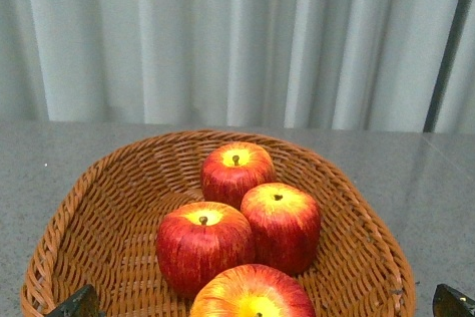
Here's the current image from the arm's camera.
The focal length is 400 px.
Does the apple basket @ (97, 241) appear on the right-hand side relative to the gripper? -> No.
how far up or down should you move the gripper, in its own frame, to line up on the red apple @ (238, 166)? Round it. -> Down: 0.08m.
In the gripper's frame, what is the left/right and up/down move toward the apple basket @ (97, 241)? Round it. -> Left: 0.11m, down: 0.12m.
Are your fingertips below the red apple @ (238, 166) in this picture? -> Yes.
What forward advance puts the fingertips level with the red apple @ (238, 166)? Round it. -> 0.25m.
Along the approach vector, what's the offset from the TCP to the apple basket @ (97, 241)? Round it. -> 0.19m.
